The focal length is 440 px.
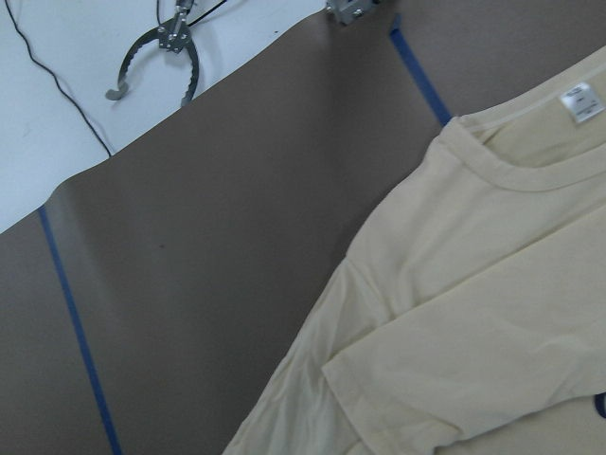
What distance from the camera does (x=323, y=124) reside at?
0.385 meters

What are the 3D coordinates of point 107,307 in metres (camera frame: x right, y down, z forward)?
(-0.193, 0.080, 0.430)

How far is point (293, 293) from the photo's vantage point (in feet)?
1.226

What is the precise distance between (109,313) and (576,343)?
399mm

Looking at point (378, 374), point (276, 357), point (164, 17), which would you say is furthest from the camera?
point (164, 17)

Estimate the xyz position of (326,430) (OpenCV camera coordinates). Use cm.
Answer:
(1.8, 16.3, 34.9)

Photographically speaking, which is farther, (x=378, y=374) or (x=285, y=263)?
(x=285, y=263)

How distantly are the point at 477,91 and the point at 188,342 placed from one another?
327 millimetres

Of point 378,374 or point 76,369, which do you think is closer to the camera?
point 378,374

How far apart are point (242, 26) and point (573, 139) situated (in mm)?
400

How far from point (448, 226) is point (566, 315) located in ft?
0.331

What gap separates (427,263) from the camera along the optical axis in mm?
342

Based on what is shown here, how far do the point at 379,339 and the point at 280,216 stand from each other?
0.436ft

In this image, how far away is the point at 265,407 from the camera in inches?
14.29

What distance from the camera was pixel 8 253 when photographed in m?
0.481

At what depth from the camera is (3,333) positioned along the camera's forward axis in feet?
1.536

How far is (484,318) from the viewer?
1.055 ft

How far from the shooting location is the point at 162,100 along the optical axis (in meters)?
0.564

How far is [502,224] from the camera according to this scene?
1.077 feet

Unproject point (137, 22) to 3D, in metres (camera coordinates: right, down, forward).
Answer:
(-0.228, -0.279, 0.599)

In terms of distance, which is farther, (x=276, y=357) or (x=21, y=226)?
(x=21, y=226)

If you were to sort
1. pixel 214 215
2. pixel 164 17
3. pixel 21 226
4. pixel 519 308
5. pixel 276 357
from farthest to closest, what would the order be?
pixel 164 17 > pixel 21 226 > pixel 214 215 > pixel 276 357 > pixel 519 308

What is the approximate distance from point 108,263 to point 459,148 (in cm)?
34.5
